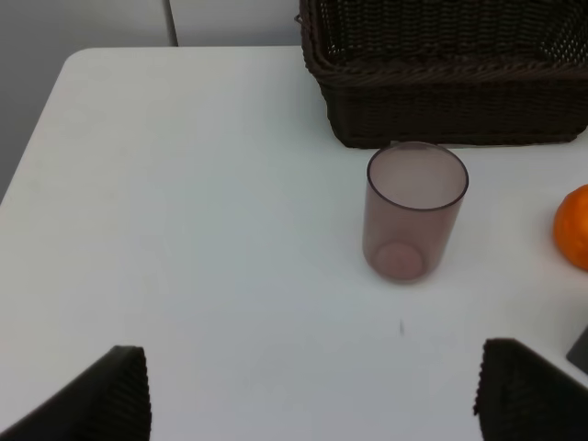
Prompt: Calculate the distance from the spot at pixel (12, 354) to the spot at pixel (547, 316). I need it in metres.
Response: Just about 0.390 m.

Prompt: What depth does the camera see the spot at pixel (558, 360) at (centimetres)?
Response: I'd say 39.6 cm.

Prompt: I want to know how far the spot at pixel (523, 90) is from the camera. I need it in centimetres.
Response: 46.9 cm, roughly.

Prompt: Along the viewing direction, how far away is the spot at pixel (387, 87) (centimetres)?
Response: Approximately 46.4 cm.

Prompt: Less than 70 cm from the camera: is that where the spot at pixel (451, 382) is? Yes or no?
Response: yes

